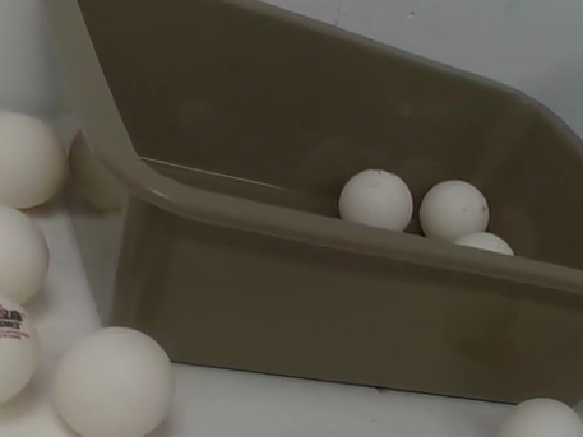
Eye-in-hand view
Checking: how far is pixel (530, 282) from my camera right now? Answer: about 463 mm
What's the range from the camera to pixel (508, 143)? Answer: about 678 mm
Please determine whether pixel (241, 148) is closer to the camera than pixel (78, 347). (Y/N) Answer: N
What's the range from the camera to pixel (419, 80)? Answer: about 641 mm
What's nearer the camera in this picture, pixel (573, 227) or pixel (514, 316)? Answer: pixel (514, 316)
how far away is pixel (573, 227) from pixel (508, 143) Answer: about 76 mm
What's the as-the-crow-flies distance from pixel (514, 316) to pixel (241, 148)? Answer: about 203 mm
